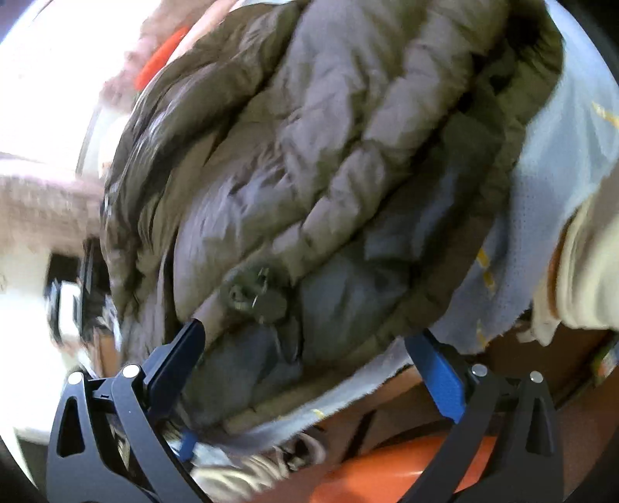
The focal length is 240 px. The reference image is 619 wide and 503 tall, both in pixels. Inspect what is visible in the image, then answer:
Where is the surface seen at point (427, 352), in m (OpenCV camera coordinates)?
(0.048, 0.040, 0.079)

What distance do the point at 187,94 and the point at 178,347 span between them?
219 millimetres

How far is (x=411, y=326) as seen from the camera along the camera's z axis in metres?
0.084

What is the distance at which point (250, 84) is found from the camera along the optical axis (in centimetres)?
18.2

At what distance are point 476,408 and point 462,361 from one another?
0.025 metres

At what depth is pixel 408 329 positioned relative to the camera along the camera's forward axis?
85 millimetres

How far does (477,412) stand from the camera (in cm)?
4.1

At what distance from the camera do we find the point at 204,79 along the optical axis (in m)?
0.170

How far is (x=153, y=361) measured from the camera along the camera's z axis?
0.070 metres

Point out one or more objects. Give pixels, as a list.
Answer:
- bright window [39,77]
- pale blue sheet [542,174]

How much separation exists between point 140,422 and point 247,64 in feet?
0.869

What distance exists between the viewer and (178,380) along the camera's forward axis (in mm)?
76

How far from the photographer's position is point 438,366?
0.231 ft

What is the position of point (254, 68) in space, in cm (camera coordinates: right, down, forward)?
(-5.1, -17.5, 17.3)
